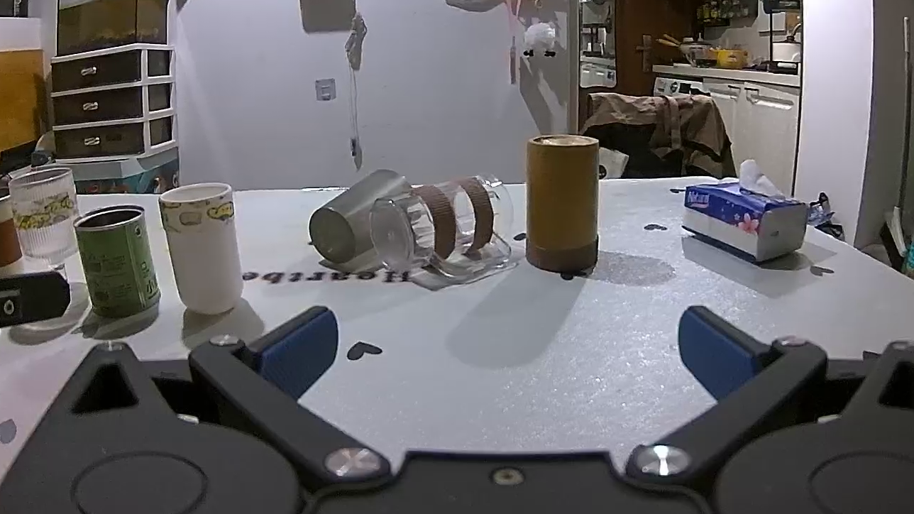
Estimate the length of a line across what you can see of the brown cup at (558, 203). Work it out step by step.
Physical span ~ 6.7 cm
Endpoints: (526, 203), (597, 204)
Span in pixels = sqrt((597 - 526)**2 + (204 - 203)**2) = 71 px
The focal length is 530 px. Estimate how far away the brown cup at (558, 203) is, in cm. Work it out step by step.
Depth = focal length * physical span / span in pixels = 530 * 6.7 / 71 = 50.0 cm
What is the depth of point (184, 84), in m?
1.270
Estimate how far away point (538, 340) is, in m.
0.371
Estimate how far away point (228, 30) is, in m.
1.258
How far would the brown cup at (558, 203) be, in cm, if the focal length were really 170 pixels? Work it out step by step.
Depth = focal length * physical span / span in pixels = 170 * 6.7 / 71 = 16.0 cm
